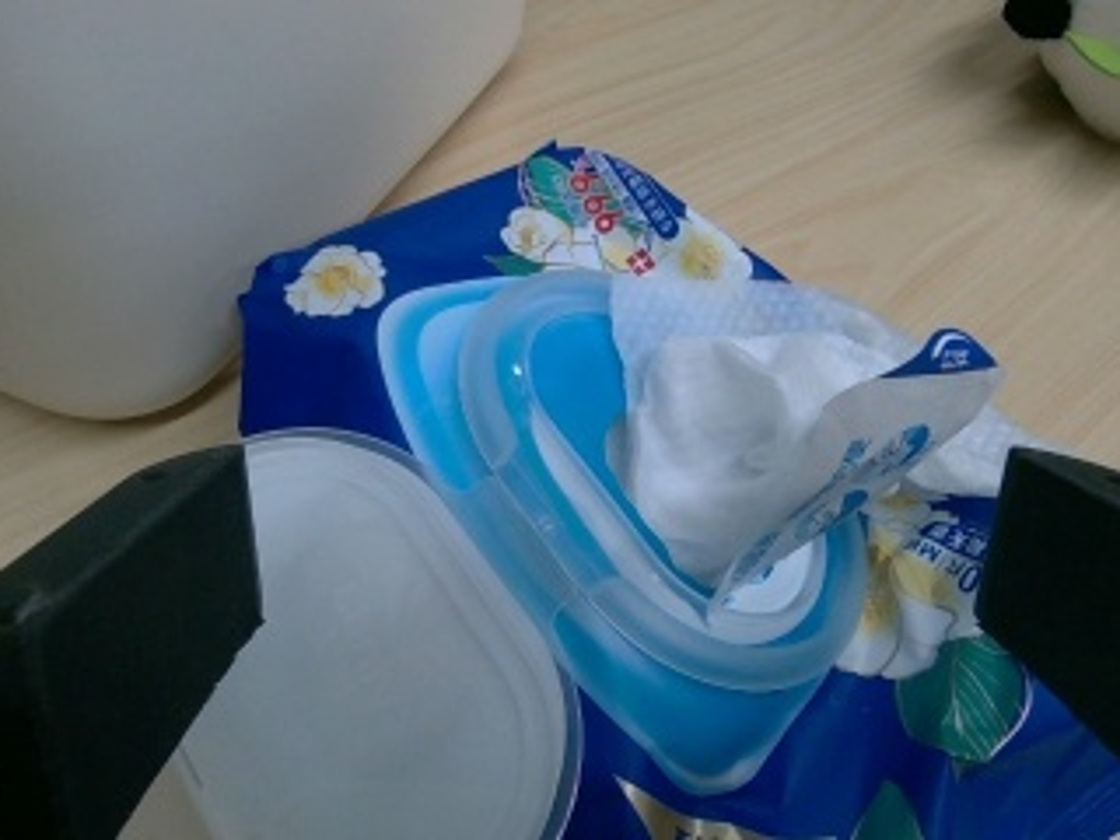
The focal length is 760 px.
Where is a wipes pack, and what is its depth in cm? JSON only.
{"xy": [712, 456], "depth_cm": 16.2}
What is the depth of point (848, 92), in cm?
34.1
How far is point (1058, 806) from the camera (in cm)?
12.9
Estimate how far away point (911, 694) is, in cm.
14.3
